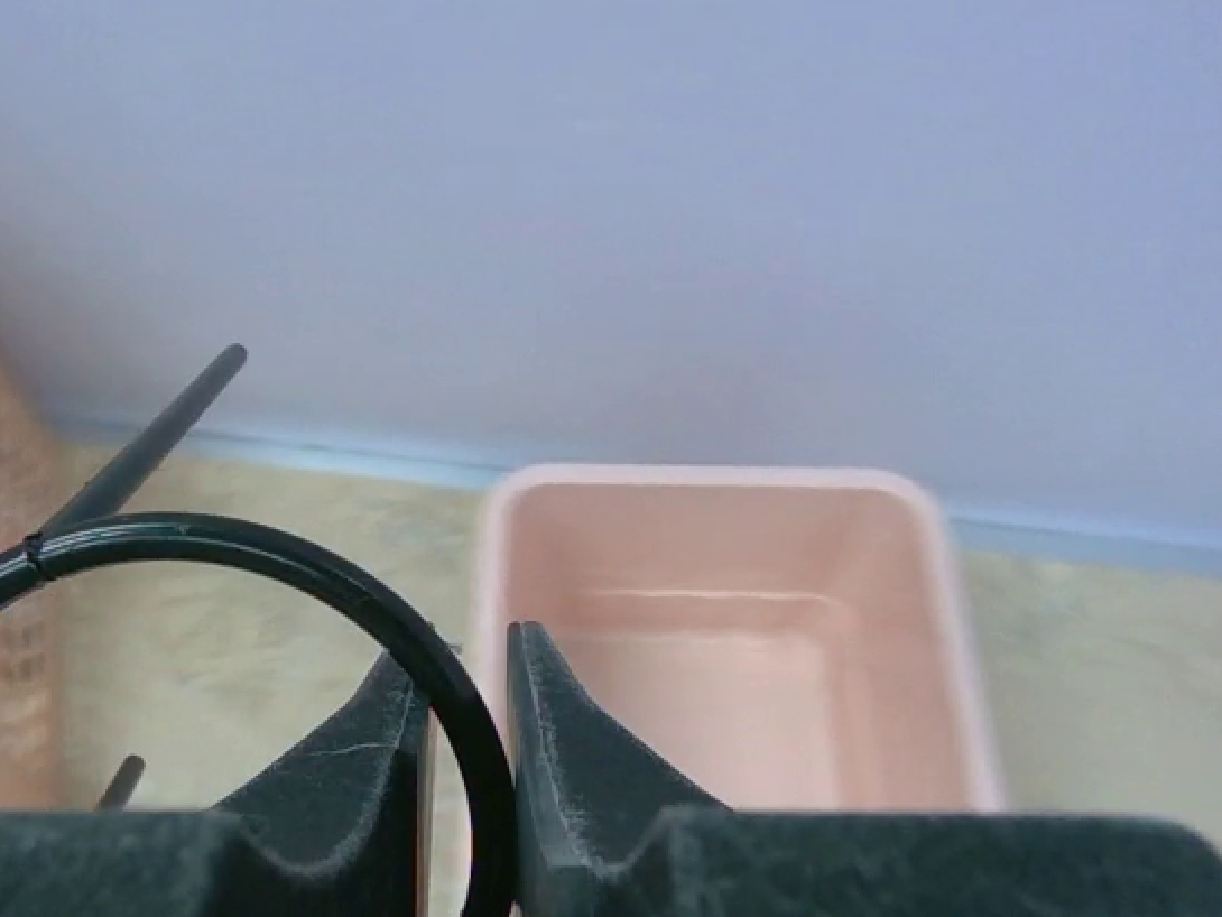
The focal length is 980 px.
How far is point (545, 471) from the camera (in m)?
0.471
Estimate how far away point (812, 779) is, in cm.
53.3
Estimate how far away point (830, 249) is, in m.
0.450
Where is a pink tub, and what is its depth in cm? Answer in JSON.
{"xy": [745, 597], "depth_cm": 55.3}
